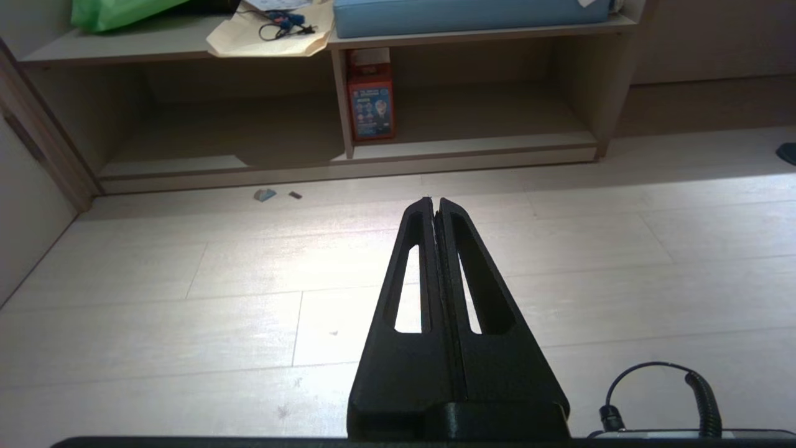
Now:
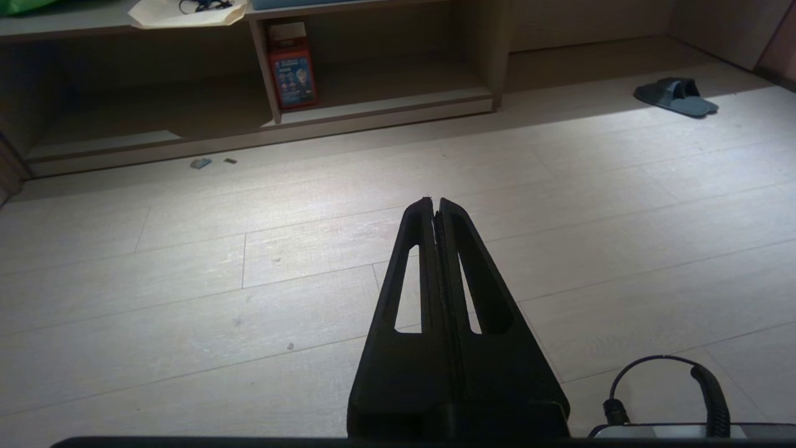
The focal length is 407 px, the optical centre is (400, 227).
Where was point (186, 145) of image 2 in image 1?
[252, 174]
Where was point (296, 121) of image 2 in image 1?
[370, 157]
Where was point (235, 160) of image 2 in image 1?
[300, 195]
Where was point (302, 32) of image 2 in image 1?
[386, 58]
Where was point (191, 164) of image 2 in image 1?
[255, 195]
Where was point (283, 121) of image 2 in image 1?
[356, 155]
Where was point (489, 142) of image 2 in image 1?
[588, 201]
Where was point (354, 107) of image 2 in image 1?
[434, 145]
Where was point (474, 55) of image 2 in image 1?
[577, 92]
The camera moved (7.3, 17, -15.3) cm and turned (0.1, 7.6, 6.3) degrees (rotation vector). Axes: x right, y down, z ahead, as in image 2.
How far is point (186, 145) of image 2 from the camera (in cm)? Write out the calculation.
Same point in image 1: (252, 174)
Lens distortion: small
Corrected for the turn = (252, 174) rotated by (-0.1, -7.6, -6.3) degrees = (182, 192)
Shift in y = 192 - 145 = 47 px
Pixels from centre = 192 - 227 = -35 px
Depth = (focal length · move down - pixels from centre · move ahead) / shift = (407 · 17 - (-35) · (-15.3)) / 47 = (6919 - 535.5) / 47 = 6383.5 / 47 = 135.8 cm
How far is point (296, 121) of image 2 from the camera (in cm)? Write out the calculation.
Same point in image 1: (370, 157)
Lens distortion: small
Corrected for the turn = (370, 157) rotated by (-0.1, -7.6, -6.3) degrees = (307, 163)
Shift in y = 163 - 121 = 42 px
Pixels from centre = 163 - 227 = -64 px
Depth = (focal length · move down - pixels from centre · move ahead) / shift = (407 · 17 - (-64) · (-15.3)) / 42 = (6919 - 979.2) / 42 = 5939.8 / 42 = 141.4 cm
